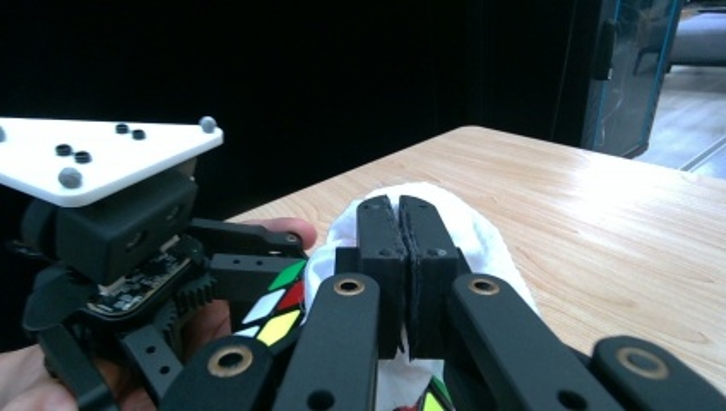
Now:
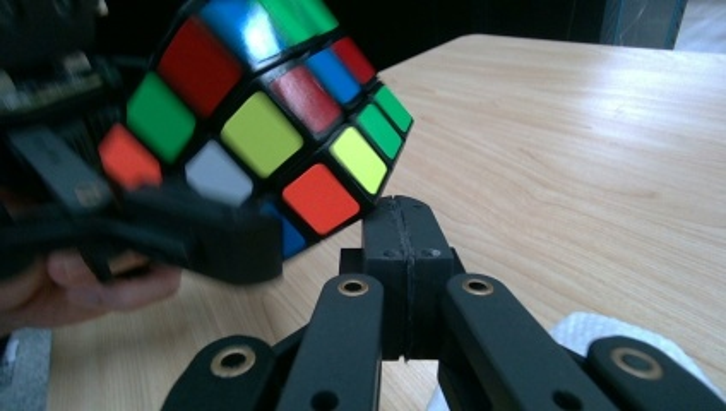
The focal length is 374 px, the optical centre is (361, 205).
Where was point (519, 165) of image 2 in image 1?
[516, 264]
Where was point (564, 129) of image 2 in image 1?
[555, 231]
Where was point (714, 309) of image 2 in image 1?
out of view
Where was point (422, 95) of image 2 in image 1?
[428, 183]
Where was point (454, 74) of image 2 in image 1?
[457, 165]
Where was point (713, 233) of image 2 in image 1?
[682, 347]
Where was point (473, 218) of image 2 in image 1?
hidden
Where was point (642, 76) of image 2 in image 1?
[621, 185]
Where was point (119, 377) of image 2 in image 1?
out of view
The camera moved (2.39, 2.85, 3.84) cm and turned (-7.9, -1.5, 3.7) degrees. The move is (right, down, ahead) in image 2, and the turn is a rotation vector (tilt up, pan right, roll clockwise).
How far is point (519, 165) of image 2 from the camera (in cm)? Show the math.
Same point in image 1: (516, 264)
Lens distortion: small
With the camera's turn undone = (516, 264) rotated by (7.9, 1.5, -3.7) degrees = (528, 202)
Disparity in y = 202 - 165 = 37 px
Pixels from centre = 202 - 205 = -3 px
Depth = (focal length * move down - pixels from centre * move ahead) / disparity = (374 * 2.85 - (-3) * 3.84) / 37 = (1065.9 - (-11.52)) / 37 = 1077.42 / 37 = 29.1 cm
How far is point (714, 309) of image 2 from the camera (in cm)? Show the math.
Same point in image 1: out of view, so can't triangulate
Depth by eye ≈ 16.8 cm
